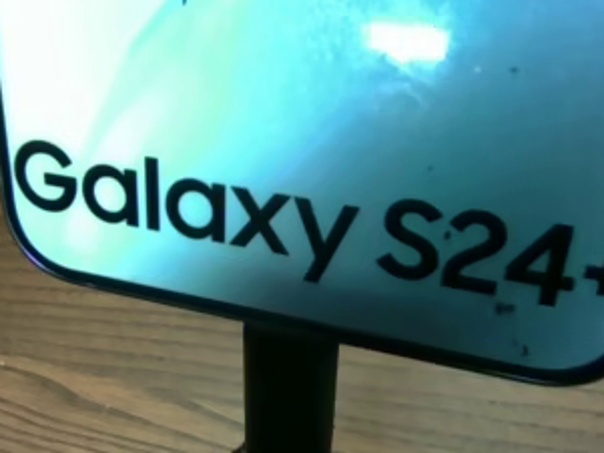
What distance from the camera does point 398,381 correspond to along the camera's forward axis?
27.9cm

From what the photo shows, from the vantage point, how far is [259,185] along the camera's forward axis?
0.225ft

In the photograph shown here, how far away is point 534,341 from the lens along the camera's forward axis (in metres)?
0.067

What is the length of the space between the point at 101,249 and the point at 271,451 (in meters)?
0.034

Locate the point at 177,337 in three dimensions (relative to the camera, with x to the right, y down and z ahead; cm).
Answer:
(-5.6, 5.1, 29.4)

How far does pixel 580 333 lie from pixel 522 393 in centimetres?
22.5

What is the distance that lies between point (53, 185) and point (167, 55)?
2.1 centimetres

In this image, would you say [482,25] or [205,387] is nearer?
[482,25]

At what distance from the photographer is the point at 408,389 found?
0.278 m

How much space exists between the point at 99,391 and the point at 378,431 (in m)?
0.126

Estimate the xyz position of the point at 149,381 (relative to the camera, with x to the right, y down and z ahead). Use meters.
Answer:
(-0.069, 0.070, 0.290)

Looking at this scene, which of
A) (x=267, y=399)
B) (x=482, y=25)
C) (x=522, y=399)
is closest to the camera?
(x=482, y=25)

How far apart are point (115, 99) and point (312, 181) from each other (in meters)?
0.022

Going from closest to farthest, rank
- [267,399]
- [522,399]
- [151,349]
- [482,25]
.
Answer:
[482,25] → [267,399] → [522,399] → [151,349]

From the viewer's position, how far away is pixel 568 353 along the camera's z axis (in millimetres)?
67

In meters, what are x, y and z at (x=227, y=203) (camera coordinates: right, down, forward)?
(-0.008, -0.002, 0.070)

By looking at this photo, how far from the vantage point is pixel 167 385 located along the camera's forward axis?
289 millimetres

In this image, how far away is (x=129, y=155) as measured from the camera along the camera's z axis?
7.1 cm

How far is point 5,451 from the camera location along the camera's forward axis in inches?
11.42

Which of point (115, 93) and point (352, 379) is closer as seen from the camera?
point (115, 93)

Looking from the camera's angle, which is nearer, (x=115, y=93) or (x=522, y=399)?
(x=115, y=93)

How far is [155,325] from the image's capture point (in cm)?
29.6
